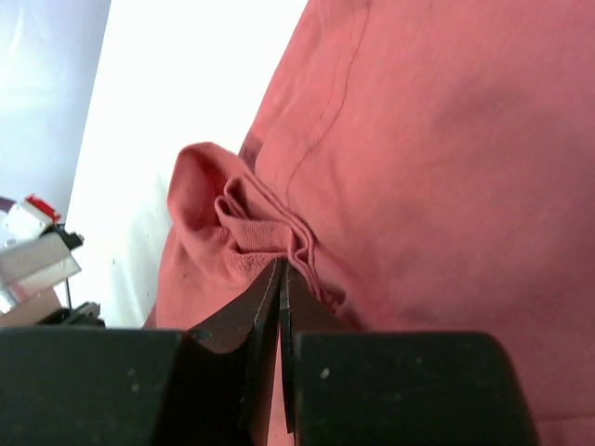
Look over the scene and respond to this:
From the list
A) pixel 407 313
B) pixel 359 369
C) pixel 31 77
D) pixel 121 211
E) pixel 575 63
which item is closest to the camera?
pixel 359 369

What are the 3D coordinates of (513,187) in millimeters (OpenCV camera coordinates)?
(52, -10, 87)

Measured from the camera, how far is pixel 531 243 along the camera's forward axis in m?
0.083

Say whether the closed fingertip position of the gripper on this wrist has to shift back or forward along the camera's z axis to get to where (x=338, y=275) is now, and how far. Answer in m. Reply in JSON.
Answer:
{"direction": "back", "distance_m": 0.033}

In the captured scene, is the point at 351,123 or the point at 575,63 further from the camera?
the point at 351,123

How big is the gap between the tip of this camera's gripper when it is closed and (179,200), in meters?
0.055

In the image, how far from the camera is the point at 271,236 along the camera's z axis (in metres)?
0.141

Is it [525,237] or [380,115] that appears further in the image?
[380,115]

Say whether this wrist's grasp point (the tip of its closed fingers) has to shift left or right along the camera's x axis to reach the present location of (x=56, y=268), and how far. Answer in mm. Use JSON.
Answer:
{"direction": "left", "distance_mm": 111}

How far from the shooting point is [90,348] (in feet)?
0.109

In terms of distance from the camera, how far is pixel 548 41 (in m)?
0.083

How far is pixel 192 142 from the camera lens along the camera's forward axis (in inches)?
9.18

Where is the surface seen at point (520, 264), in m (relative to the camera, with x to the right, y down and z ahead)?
(0.052, 0.008, 0.084)

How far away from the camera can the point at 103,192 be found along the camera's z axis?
1.347ft

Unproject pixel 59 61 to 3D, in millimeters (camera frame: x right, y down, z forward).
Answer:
(-318, -222, 479)

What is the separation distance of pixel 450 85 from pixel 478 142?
0.059 feet

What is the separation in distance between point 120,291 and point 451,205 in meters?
0.335

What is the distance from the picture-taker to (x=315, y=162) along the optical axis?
13.0 cm

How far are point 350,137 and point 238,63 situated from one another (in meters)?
0.105

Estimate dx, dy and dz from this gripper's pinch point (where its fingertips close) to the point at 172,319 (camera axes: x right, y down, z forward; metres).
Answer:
(-0.056, 0.029, 0.032)

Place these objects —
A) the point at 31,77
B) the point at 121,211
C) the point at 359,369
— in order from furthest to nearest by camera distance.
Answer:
the point at 31,77 > the point at 121,211 > the point at 359,369

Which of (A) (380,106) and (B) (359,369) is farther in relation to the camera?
(A) (380,106)

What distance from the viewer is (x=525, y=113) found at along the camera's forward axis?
8.6cm

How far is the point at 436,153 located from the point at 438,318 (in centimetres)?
4.4

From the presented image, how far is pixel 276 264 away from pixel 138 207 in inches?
8.78

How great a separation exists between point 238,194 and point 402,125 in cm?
7.7

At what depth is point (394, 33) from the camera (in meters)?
0.112
